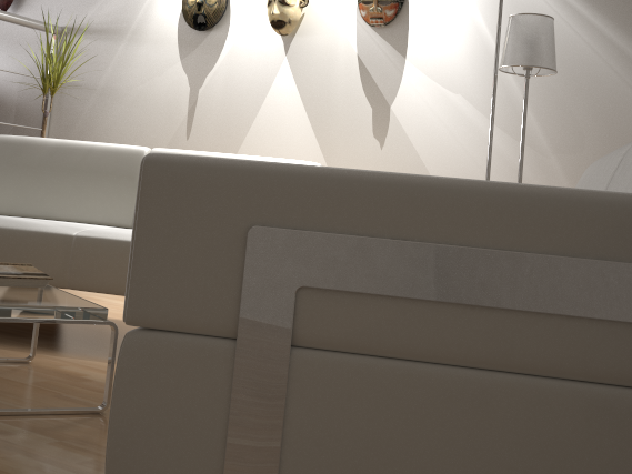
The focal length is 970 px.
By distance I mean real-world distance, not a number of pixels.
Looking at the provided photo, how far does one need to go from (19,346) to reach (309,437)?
7.78 feet

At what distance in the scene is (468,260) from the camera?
1.07 meters

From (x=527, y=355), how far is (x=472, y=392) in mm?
70

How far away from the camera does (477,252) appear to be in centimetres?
106

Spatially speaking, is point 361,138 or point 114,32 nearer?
point 361,138

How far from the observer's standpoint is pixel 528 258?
1.06 metres

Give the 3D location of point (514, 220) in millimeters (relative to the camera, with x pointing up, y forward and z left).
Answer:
(19, 1061, -215)

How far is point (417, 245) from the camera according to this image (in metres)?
1.07

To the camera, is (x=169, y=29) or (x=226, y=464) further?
(x=169, y=29)

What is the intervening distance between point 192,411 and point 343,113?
3.56 meters

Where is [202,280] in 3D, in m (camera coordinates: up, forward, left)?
(-0.05, 1.11, 0.13)

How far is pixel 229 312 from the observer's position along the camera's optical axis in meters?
1.11

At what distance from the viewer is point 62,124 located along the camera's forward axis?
18.6ft

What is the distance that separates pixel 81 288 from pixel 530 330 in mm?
2523

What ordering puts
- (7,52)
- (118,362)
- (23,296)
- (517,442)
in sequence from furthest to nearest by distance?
(7,52) > (23,296) > (118,362) > (517,442)

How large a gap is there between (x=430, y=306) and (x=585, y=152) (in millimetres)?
3047

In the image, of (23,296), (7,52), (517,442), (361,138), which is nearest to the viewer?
(517,442)

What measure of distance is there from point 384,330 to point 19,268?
187 cm

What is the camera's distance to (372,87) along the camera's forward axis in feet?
14.8

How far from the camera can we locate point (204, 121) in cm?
506

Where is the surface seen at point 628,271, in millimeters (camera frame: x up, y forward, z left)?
(-35, 1041, -327)

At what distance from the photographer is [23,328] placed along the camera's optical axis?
3.69 metres

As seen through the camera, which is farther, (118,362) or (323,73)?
(323,73)
